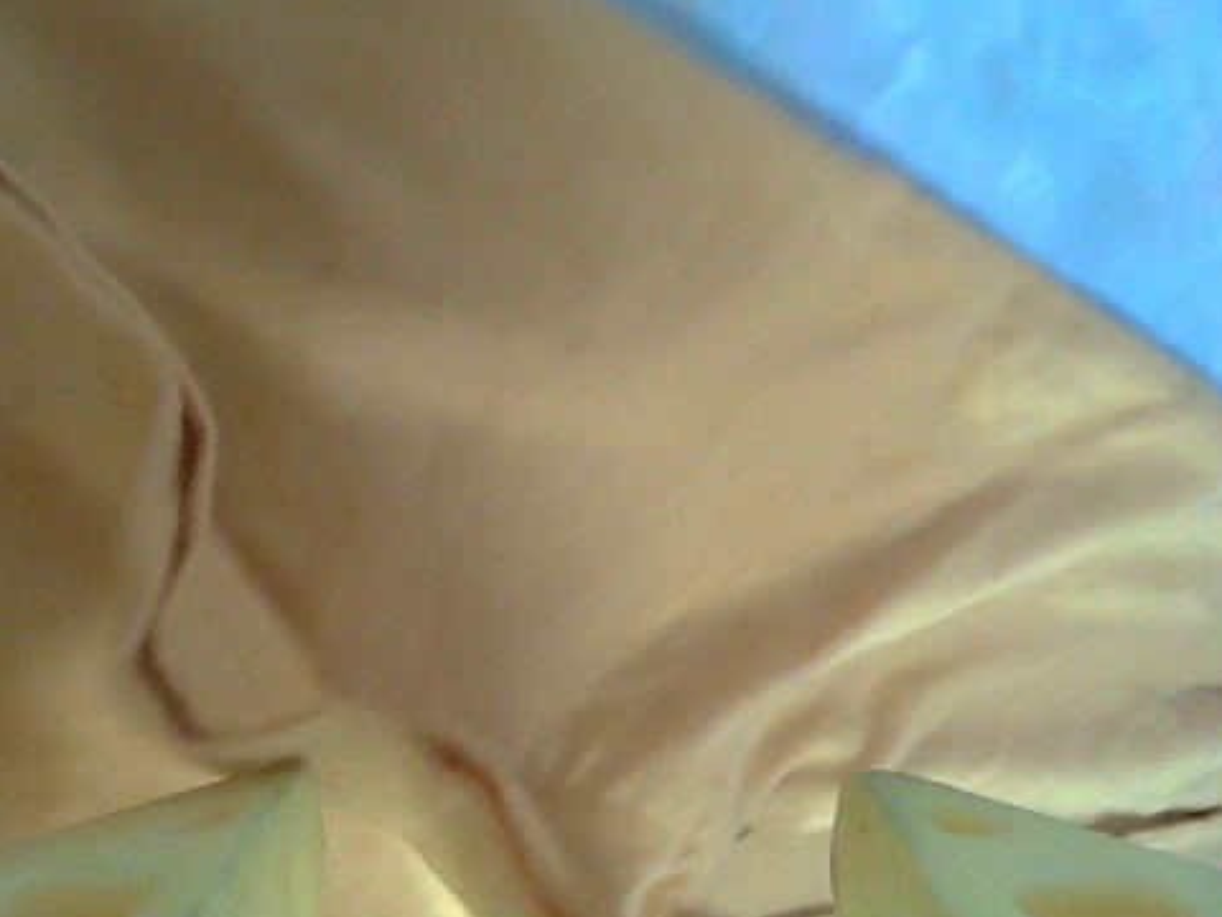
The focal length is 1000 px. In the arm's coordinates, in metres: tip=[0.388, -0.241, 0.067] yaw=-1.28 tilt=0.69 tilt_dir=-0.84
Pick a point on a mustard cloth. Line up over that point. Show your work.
Mustard cloth: at (591, 342)
Spot straight below the gripper: (357, 597)
Gap right in the image ≈ 0.038 m
Gap up in the image ≈ 0.032 m
Image right, in the arm's axes = (cos(yaw), sin(yaw)) = (cos(-1.28), sin(-1.28)) = (0.287, -0.958)
Image up, in the arm's axes = (-sin(yaw), cos(yaw)) = (0.958, 0.287)
Move = gap right × image right + gap up × image up = 0.038 × (0.287, -0.958) + 0.032 × (0.958, 0.287) = (0.042, -0.027) m
New position = tip + move = (0.388, -0.241) + (0.042, -0.027) = (0.430, -0.268) m
Length of the move = √(0.042² + (-0.027)²) = 0.050 m
Already lined up (within 0.02 m)? 0.050 ≥ 0.02, so no
